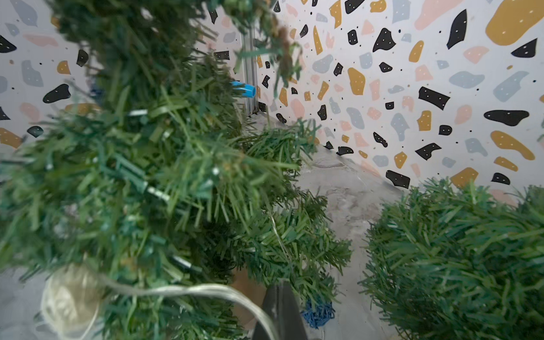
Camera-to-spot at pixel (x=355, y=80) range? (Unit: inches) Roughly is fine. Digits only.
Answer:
20
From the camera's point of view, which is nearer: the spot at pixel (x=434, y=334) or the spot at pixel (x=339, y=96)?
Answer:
spot at pixel (x=434, y=334)
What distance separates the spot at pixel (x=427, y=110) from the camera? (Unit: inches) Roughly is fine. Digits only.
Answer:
17
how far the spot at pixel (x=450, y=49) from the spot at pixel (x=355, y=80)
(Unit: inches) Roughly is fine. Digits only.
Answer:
7
